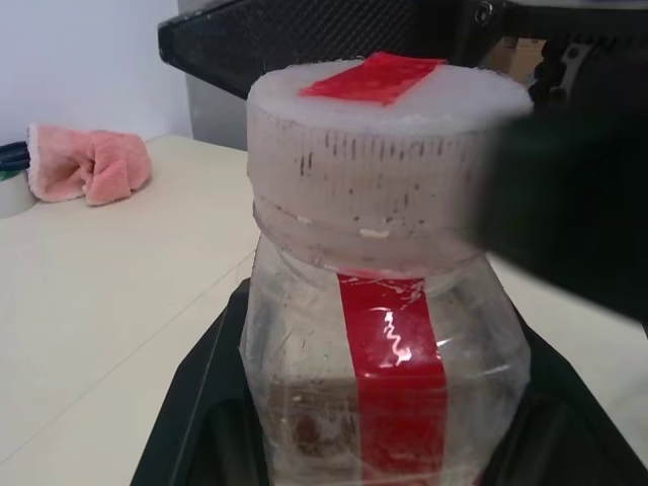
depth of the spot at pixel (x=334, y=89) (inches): 2.4
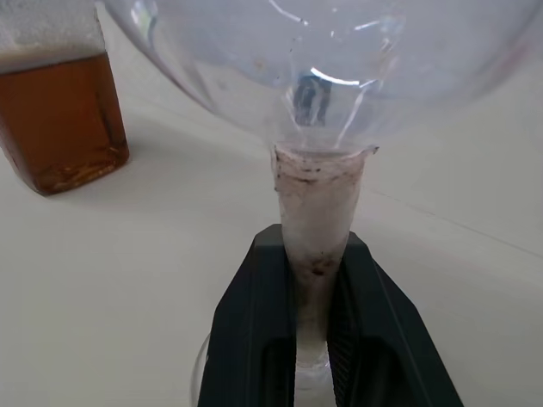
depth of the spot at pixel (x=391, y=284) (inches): 2.7
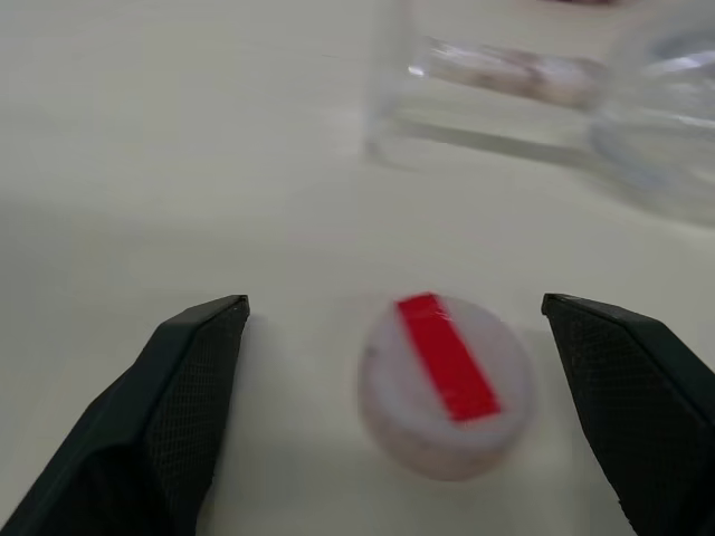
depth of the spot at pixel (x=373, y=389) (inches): 3.5
